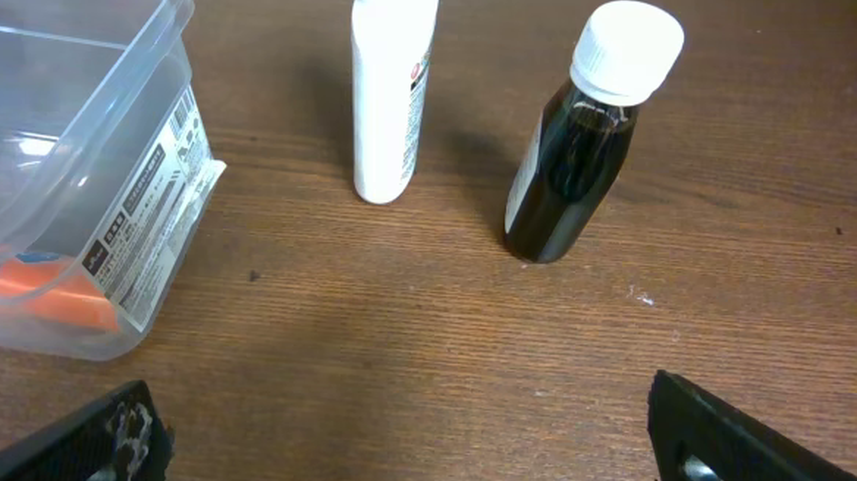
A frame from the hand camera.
Question: left or right: which way does the white cap at (x=630, y=43) go to reach the white bottle?
A) right B) left
Answer: B

Question: Which vertical direction, in this photo, should the gripper move to close the distance between itself and the white bottle?
A) up B) down
Answer: A

Question: Look at the white bottle. Is the white cap at (x=630, y=43) farther from the camera than that, or closer?
A) closer B) farther
Answer: A

Question: If someone slid the white bottle over to the white cap at (x=630, y=43), would it travel up or down in the frame?
A) down B) up
Answer: B

